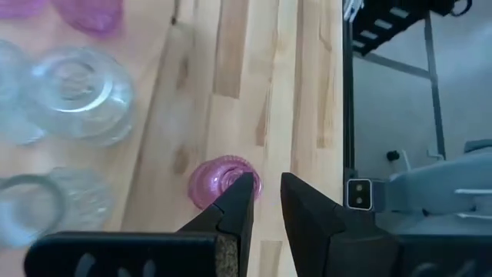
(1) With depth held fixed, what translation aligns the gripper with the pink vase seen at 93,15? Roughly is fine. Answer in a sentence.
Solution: The planar move that aligns the end effector with the pink vase seen at 93,15 is 6 in left and 3 in up.
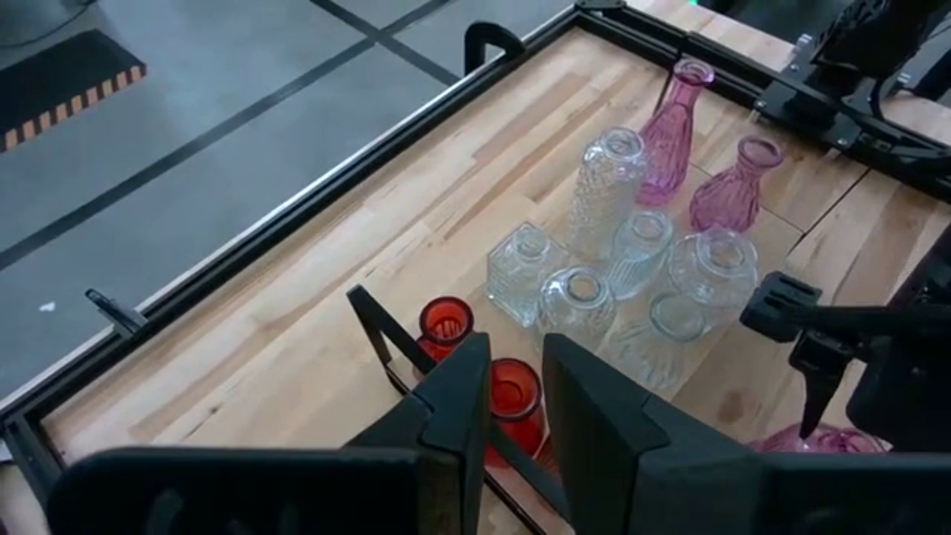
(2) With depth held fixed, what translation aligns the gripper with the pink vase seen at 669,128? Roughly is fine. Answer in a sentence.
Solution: The planar move that aligns the end effector with the pink vase seen at 669,128 is 7 in right and 1 in up.
